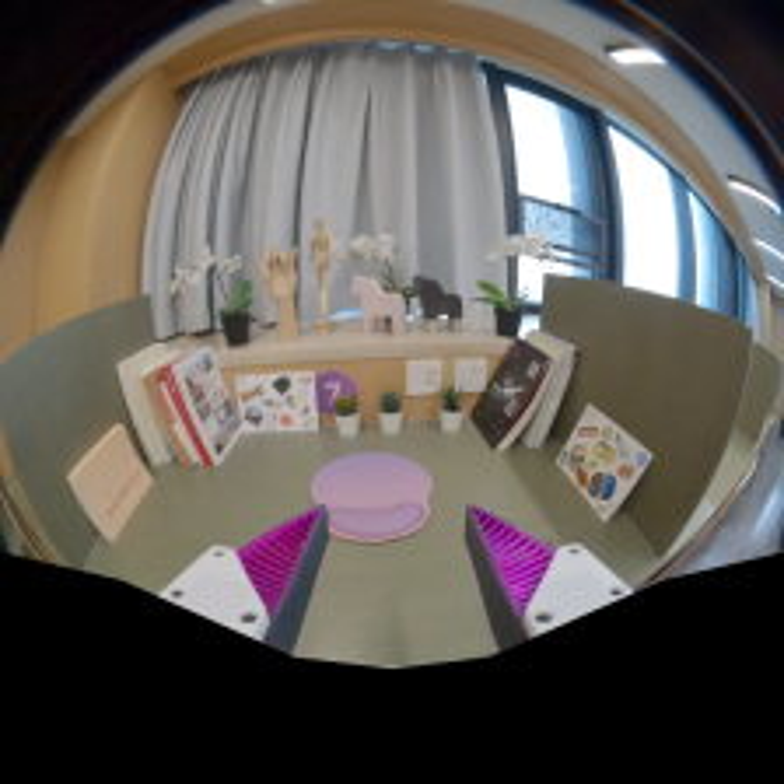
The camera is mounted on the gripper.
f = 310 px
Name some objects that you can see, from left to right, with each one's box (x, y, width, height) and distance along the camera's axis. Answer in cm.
1. book: [116, 343, 62, 123], 54.8 cm
2. book: [161, 346, 81, 120], 57.1 cm
3. white orchid plant: [168, 245, 84, 73], 72.5 cm
4. sticker sheet: [234, 371, 84, 63], 73.8 cm
5. wooden mannequin figure: [259, 245, 39, 98], 68.9 cm
6. purple round card: [312, 452, 122, 90], 53.5 cm
7. wooden mannequin figure: [312, 217, 31, 112], 76.5 cm
8. purple round card: [315, 371, 42, 45], 74.4 cm
9. small potted plant: [332, 396, 28, 42], 72.1 cm
10. pink horse figurine: [350, 276, 56, 60], 76.4 cm
11. white orchid plant: [350, 234, 66, 67], 78.1 cm
12. small potted plant: [378, 392, 24, 42], 73.6 cm
13. black horse figurine: [413, 276, 49, 46], 77.1 cm
14. small potted plant: [441, 385, 21, 49], 73.6 cm
15. book: [472, 340, 81, 112], 65.6 cm
16. white orchid plant: [476, 231, 77, 81], 60.4 cm
17. book: [522, 329, 56, 119], 58.7 cm
18. book: [556, 402, 98, 120], 47.0 cm

